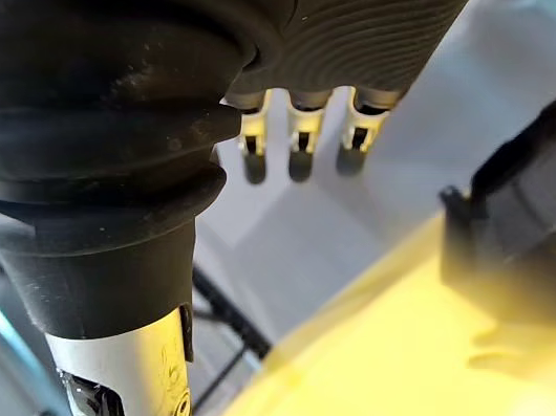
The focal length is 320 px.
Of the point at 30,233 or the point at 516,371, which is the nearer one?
the point at 30,233

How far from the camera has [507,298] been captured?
184 mm

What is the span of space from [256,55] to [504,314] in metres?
0.202

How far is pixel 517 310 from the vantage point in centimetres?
18.1

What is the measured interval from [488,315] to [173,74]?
21.4cm

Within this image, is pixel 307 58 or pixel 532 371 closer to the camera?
pixel 307 58

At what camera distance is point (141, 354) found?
0.059 metres

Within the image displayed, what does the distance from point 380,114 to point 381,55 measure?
55 millimetres

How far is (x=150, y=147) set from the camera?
0.046 metres

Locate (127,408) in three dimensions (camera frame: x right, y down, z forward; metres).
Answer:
(-0.030, 0.040, 0.060)

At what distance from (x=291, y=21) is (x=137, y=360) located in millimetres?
72

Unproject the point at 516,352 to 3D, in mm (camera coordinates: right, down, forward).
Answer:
(128, 78, 174)

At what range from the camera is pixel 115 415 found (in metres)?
0.059

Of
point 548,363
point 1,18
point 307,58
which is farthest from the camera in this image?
point 548,363

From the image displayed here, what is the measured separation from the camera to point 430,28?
0.075 m

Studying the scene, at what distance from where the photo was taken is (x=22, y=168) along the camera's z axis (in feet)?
0.134

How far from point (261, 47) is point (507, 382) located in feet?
0.660

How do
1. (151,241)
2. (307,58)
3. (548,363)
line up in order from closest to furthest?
1. (151,241)
2. (307,58)
3. (548,363)

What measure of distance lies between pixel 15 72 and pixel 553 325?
0.237 metres

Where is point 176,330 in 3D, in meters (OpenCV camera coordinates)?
(-0.020, 0.025, 0.063)

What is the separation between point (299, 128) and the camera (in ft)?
0.485

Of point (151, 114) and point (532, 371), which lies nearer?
point (151, 114)

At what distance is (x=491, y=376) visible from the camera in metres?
0.170
